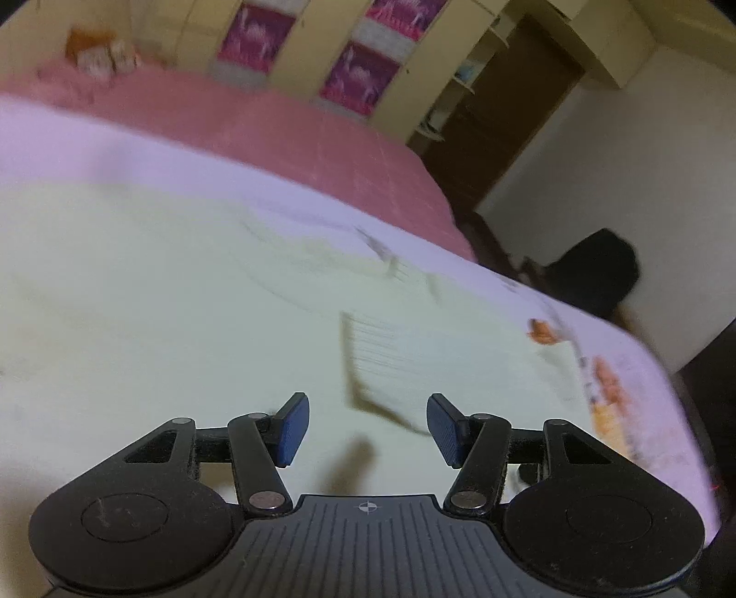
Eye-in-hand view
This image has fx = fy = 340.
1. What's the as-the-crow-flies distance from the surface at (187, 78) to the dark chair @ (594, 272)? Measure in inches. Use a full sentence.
The distance separating the surface at (187, 78) and the dark chair @ (594, 272) is roughly 104.2 inches.
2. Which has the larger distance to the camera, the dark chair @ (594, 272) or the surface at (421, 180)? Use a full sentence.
Between the surface at (421, 180) and the dark chair @ (594, 272), the one that lies farther from the camera is the dark chair @ (594, 272).
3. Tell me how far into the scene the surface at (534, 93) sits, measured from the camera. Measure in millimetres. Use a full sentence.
The surface at (534, 93) has a depth from the camera of 2311 millimetres.
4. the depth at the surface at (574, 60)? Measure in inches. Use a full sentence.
The estimated depth of the surface at (574, 60) from the camera is 79.2 inches.
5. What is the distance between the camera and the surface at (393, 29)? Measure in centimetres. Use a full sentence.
Measured from the camera, the surface at (393, 29) is 157.9 centimetres away.
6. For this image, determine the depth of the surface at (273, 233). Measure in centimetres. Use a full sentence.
The distance from the camera to the surface at (273, 233) is 23.3 centimetres.
